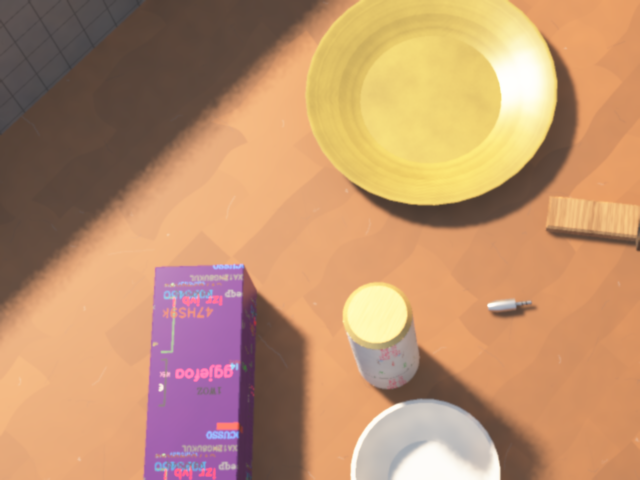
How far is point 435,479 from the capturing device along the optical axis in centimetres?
107.0

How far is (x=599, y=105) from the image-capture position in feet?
3.85

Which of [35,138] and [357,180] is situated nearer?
[357,180]

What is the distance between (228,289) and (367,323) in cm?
14.4

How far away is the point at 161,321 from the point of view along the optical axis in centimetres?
107.3

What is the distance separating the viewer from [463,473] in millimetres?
1069

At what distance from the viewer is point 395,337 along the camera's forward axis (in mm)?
981

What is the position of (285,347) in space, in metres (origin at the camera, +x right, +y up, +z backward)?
(-0.030, -0.093, -1.127)

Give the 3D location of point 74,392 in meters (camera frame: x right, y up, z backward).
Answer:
(-0.213, -0.132, -1.134)

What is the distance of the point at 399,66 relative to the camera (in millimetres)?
1203

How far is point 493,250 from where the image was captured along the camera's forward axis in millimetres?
1136

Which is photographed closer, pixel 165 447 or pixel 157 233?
pixel 165 447

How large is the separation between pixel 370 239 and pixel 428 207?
0.193ft

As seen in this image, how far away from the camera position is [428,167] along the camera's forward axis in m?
1.16

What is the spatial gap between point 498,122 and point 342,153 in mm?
143

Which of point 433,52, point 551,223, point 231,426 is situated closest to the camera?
point 231,426

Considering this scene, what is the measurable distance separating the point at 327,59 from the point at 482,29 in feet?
0.48
